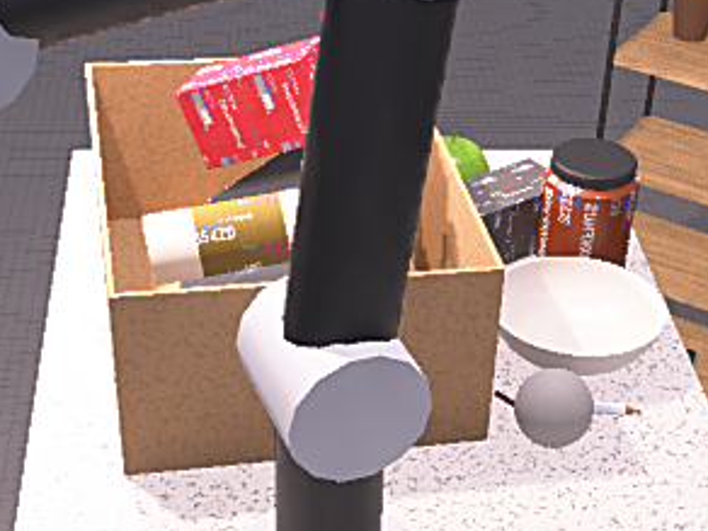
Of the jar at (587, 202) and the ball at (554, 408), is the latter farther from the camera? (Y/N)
N
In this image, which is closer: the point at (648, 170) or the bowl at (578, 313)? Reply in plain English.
Of the two, the point at (648, 170) and the bowl at (578, 313), the one nearest the camera is the bowl at (578, 313).
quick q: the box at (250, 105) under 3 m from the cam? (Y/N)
Y
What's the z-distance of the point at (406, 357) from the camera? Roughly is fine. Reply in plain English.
From the lens, the point at (406, 357) is about 0.9 m away.
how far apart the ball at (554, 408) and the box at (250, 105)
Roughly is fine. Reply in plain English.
As the crow flies, the ball at (554, 408) to the box at (250, 105) is 0.4 m.
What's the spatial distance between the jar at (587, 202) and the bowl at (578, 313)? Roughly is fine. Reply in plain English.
The distance from the jar at (587, 202) to the bowl at (578, 313) is 0.1 m.
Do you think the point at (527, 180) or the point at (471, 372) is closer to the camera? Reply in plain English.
Of the point at (527, 180) and the point at (471, 372), the camera is closer to the point at (471, 372).
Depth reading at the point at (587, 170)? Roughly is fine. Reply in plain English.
Judging by eye, the point at (587, 170) is 1.4 m from the camera.
